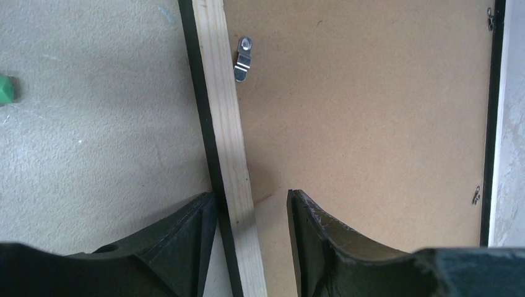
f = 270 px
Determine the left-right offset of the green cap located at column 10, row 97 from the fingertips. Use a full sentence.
Measured sideways from the fingers, the position of the green cap located at column 10, row 97 is 8.9 cm left.
